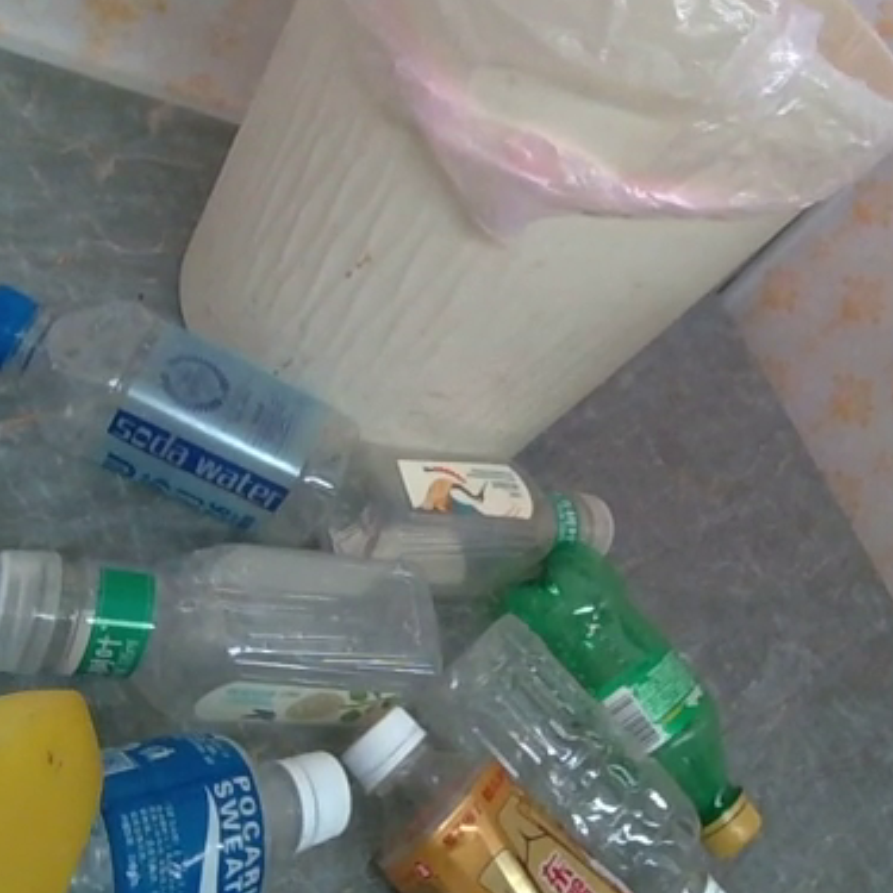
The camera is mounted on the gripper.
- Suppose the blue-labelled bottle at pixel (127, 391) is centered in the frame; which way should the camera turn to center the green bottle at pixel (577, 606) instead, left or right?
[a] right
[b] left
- a
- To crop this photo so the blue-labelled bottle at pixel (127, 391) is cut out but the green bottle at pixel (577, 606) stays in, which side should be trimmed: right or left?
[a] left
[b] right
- a
